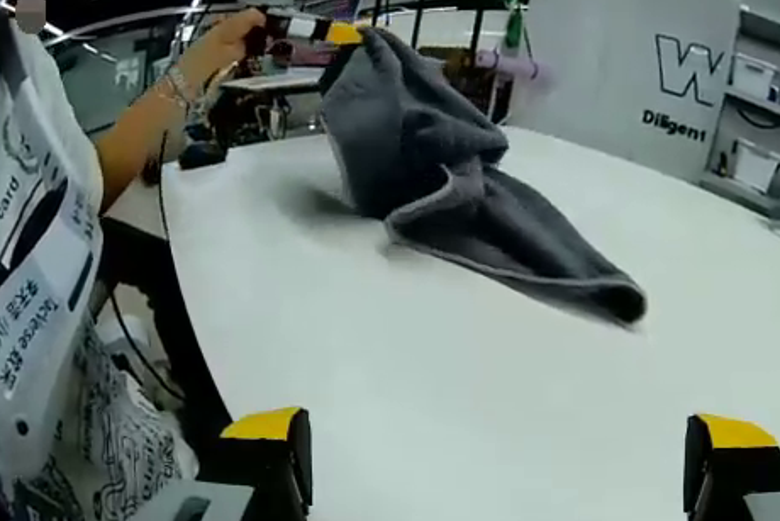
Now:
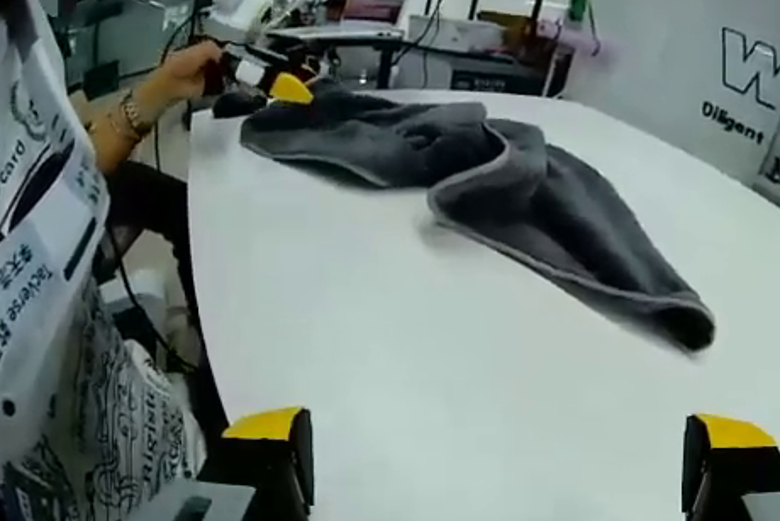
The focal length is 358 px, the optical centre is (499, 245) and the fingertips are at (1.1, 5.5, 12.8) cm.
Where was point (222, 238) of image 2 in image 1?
[207, 268]
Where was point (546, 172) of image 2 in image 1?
[484, 192]
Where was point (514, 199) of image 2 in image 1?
[459, 218]
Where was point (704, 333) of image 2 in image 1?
[637, 306]
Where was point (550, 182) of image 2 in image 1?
[488, 200]
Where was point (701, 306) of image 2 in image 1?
[630, 283]
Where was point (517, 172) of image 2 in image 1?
[460, 197]
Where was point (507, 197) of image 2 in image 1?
[454, 217]
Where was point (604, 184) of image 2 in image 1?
[538, 196]
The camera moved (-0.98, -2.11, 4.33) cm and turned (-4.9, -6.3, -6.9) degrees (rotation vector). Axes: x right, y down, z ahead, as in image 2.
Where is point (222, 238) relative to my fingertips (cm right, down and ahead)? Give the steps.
In image 1: (207, 268)
Lens distortion: too large to triangulate
Depth ≈ 20.7 cm
Right of the camera ≈ -20.5 cm
Down from the camera ≈ -0.5 cm
From the fingertips = (right, down, depth) - fingertips = (-20.5, -0.5, 20.7) - (1.1, 5.5, 12.8) = (-21.6, -6.0, 7.9) cm
Between the fingers? no
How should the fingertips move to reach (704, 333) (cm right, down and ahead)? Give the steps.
In image 1: (637, 306)
Lens distortion: too large to triangulate
Depth ≈ 23.0 cm
Right of the camera ≈ 15.3 cm
Down from the camera ≈ 6.6 cm
From the fingertips = (right, down, depth) - fingertips = (15.3, 6.6, 23.0) - (1.1, 5.5, 12.8) = (14.2, 1.1, 10.2) cm
Between the fingers? no
